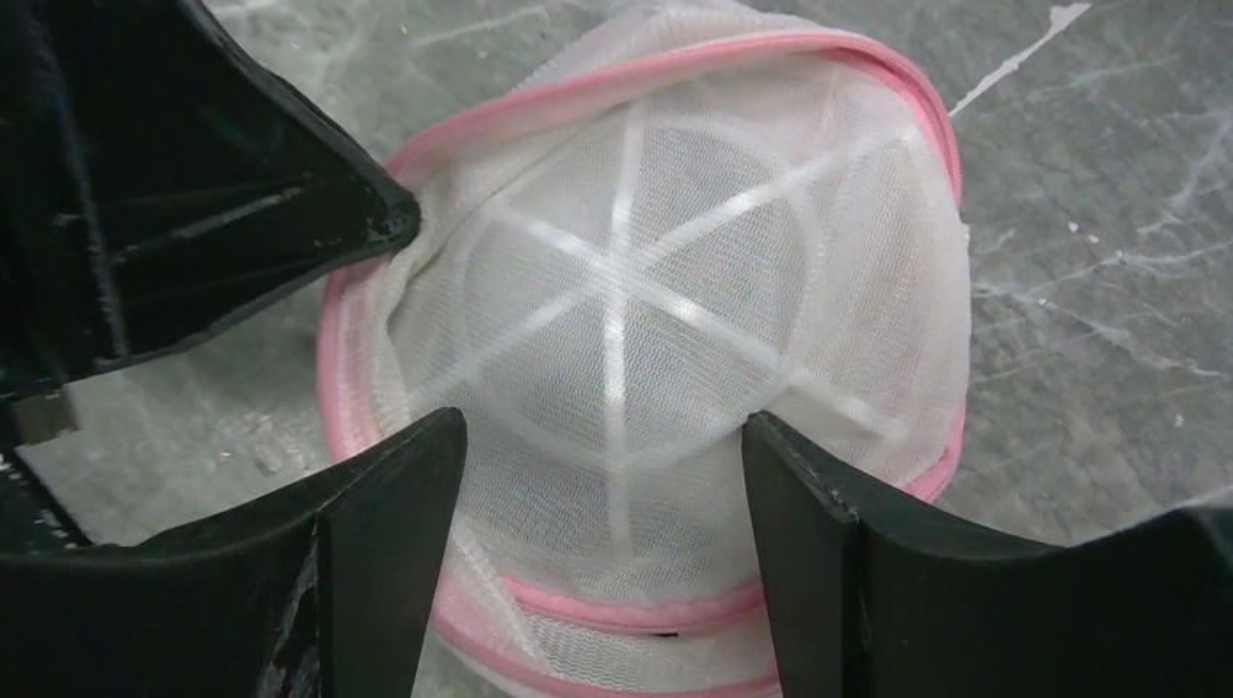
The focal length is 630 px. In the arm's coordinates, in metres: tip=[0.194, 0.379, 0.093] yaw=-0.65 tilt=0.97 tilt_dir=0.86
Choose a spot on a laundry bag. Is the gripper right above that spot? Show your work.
Laundry bag: at (682, 265)
Spot straight below the gripper: (603, 425)
Gap right in the picture ≈ 0.016 m
Gap up in the picture ≈ 0.036 m
Picture right, in the arm's axes = (cos(yaw), sin(yaw)) = (cos(-0.65), sin(-0.65)) = (0.796, -0.605)
Picture up, in the arm's axes = (-sin(yaw), cos(yaw)) = (0.605, 0.796)
Move = gap right × picture right + gap up × picture up = 0.016 × (0.796, -0.605) + 0.036 × (0.605, 0.796) = (0.035, 0.019) m
New position = tip + move = (0.194, 0.379) + (0.035, 0.019) = (0.229, 0.398) m
Distance to move = √(0.035² + 0.019²) = 0.040 m
Lined up (within 0.02 m)? 0.040 ≥ 0.02, so no
